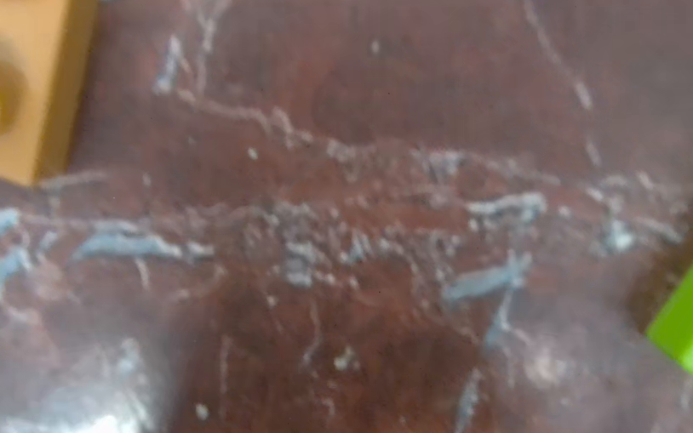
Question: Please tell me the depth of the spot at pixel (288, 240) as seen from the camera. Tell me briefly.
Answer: About 8.2 centimetres.

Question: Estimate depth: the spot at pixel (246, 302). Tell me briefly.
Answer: About 8.4 centimetres from the camera.

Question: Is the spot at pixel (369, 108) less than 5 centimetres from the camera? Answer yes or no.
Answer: no

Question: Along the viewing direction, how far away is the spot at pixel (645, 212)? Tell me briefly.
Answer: The depth is 8.3 centimetres.

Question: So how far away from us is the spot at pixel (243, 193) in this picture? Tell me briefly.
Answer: Roughly 8.1 centimetres.

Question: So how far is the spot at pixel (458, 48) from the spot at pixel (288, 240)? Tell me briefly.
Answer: Estimated: 3.3 centimetres.

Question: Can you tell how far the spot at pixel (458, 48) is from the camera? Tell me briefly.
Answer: Looks like 7.8 centimetres.

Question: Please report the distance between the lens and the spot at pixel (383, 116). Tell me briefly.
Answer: Around 8.0 centimetres.

